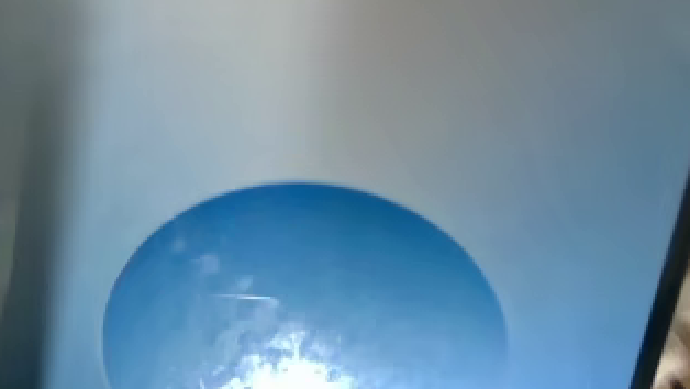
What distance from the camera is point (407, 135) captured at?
66 millimetres

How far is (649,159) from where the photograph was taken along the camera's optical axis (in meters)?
0.068

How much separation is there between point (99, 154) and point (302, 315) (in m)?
0.025

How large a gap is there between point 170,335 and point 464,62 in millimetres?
40

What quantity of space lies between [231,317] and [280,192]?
15 mm

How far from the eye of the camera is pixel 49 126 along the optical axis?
6.5 centimetres

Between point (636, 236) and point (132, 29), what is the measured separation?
2.02 inches

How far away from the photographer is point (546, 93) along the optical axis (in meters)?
0.065

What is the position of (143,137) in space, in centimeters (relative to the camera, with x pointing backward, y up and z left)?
(-6.5, 0.5, 1.9)

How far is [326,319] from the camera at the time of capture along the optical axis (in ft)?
0.240

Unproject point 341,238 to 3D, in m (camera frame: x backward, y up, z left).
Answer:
(-0.070, -0.004, 0.000)

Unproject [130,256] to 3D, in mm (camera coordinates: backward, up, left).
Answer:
(-70, -6, 21)

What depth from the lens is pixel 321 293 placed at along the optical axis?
0.237 ft

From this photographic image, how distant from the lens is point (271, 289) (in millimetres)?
72

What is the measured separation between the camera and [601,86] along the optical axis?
2.56 inches

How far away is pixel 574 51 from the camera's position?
6.4cm
